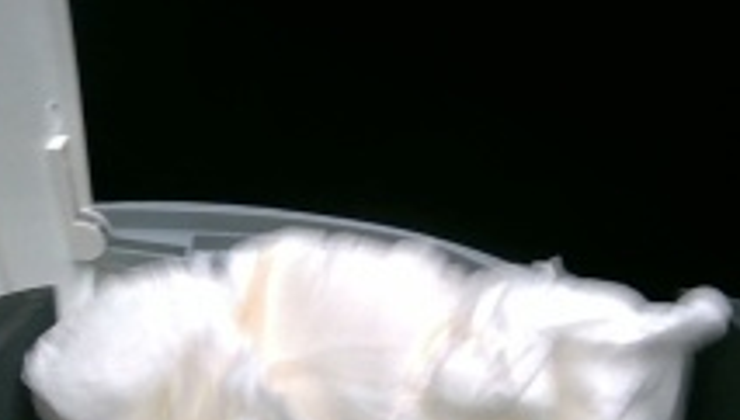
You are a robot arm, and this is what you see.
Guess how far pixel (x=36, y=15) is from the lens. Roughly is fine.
177 mm
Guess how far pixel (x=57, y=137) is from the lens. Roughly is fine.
190 mm
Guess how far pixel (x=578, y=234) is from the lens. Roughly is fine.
1276 mm
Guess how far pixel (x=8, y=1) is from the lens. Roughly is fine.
163 mm
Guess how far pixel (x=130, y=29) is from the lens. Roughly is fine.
751 mm
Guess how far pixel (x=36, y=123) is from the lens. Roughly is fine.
179 mm
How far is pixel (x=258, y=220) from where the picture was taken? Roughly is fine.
222 mm
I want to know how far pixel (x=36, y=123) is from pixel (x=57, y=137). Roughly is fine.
11 mm
